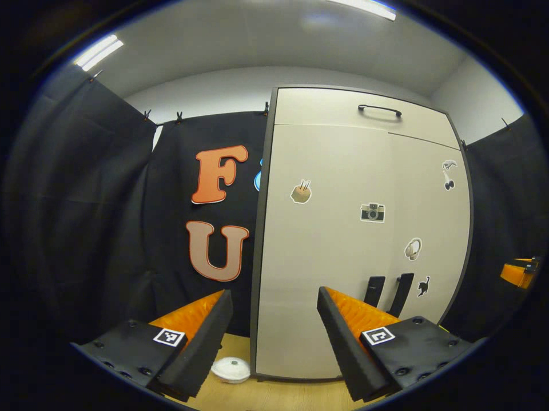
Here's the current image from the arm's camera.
Along the camera's viewing axis, point (337,302) is 10.9 cm out.
The camera depth at the white wall near (218,94) is 99.6 cm.
The thin curved handle near (380,110) has a depth from the camera of 38.9 cm.
The camera sees point (349,283) at a depth of 32.1 cm.
The distance between the lens and point (404,155) is 35.3 cm.
Point (368,168) has a depth from the camera of 35.5 cm.
The Euclidean distance from the white wall near (218,94) to the thin curved handle near (380,110) measures 107.4 cm.
